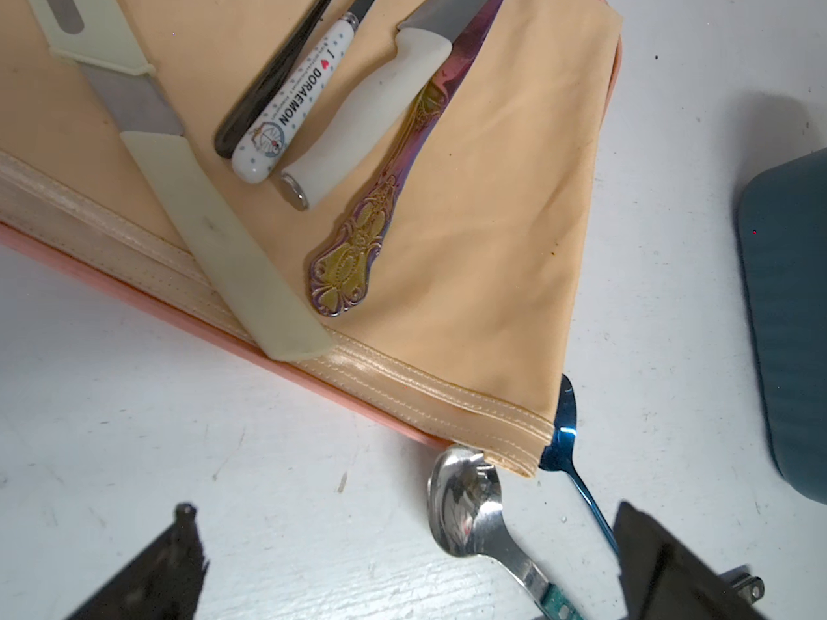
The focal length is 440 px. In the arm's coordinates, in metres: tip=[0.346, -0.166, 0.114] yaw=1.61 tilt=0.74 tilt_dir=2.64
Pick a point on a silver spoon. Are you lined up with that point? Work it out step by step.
Silver spoon: pixel (464, 504)
Where the gripper would land if it went straight down: (308, 447)
Offset right in the picture ≈ 0.066 m
Offset up in the picture ≈ -0.026 m
Picture right, in the arm's axes = (cos(yaw), sin(yaw)) = (cos(1.61), sin(1.61)) = (-0.039, 0.999)
Picture up, in the arm's axes = (-sin(yaw), cos(yaw)) = (-0.999, -0.039)
Move = offset right × picture right + offset up × picture up = 0.066 × (-0.039, 0.999) + (-0.026) × (-0.999, -0.039) = (0.023, 0.067) m
New position = tip + move = (0.346, -0.166) + (0.023, 0.067) = (0.369, -0.099) m
Distance to move = √(0.023² + 0.067²) = 0.071 m
Lined up (within 0.02 m)? 0.071 ≥ 0.02, so no
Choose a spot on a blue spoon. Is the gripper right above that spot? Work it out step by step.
Blue spoon: pixel (566, 436)
Where the gripper would land if it went straight down: (308, 447)
Offset right in the picture ≈ 0.124 m
Offset up in the picture ≈ -0.002 m
Picture right, in the arm's axes = (cos(yaw), sin(yaw)) = (cos(1.61), sin(1.61)) = (-0.039, 0.999)
Picture up, in the arm's axes = (-sin(yaw), cos(yaw)) = (-0.999, -0.039)
Move = offset right × picture right + offset up × picture up = 0.124 × (-0.039, 0.999) + (-0.002) × (-0.999, -0.039) = (-0.003, 0.124) m
New position = tip + move = (0.346, -0.166) + (-0.003, 0.124) = (0.343, -0.042) m
Distance to move = √((-0.003)² + 0.124²) = 0.124 m
Lined up (within 0.02 m)? 0.124 ≥ 0.02, so no
